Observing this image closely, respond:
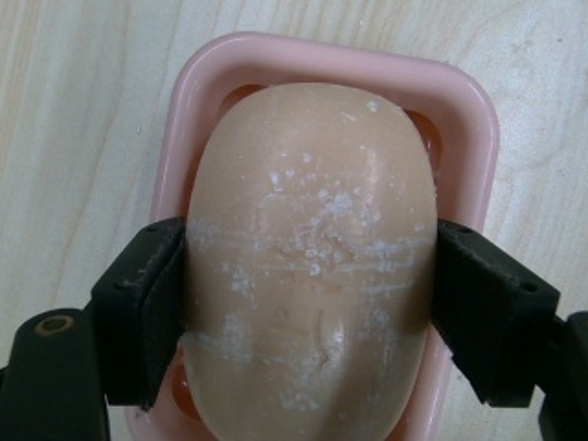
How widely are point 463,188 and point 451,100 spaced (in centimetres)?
2.2

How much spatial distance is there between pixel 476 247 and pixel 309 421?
4.8 centimetres

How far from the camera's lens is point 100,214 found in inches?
5.39

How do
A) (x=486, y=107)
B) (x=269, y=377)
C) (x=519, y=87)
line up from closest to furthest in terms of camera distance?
(x=269, y=377), (x=486, y=107), (x=519, y=87)

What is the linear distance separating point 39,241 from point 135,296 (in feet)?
0.325

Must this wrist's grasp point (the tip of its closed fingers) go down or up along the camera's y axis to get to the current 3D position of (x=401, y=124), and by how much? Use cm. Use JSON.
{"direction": "up", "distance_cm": 2.8}

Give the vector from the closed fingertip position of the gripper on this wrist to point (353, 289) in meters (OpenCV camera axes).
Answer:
(0.009, 0.005, -0.039)

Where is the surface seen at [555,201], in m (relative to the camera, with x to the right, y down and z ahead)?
(0.085, -0.006, 0.135)

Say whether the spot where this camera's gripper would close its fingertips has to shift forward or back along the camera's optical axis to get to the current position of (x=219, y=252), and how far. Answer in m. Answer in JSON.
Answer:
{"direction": "back", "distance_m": 0.037}

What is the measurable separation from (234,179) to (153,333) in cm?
3.2

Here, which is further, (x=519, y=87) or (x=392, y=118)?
(x=519, y=87)

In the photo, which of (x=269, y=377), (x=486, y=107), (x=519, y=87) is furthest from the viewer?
(x=519, y=87)

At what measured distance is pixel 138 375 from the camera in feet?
0.222

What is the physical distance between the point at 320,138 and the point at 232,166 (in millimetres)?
18

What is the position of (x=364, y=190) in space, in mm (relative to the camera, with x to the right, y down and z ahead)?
(13, -6, 75)

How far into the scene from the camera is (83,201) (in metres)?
0.137

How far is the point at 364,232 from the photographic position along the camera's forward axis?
7.5 cm

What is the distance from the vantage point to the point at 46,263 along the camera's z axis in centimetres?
13.9

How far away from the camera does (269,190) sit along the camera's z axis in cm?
7.4

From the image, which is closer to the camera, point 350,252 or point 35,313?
point 350,252

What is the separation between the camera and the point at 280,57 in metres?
0.107

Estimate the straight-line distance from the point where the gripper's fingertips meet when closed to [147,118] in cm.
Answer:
7.1

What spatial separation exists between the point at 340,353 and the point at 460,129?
65 millimetres

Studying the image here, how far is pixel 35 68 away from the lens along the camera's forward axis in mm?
134

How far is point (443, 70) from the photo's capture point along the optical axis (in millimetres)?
102

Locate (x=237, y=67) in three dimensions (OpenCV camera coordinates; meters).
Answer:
(-0.015, -0.042, 0.108)

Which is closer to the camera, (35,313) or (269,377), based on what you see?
(269,377)
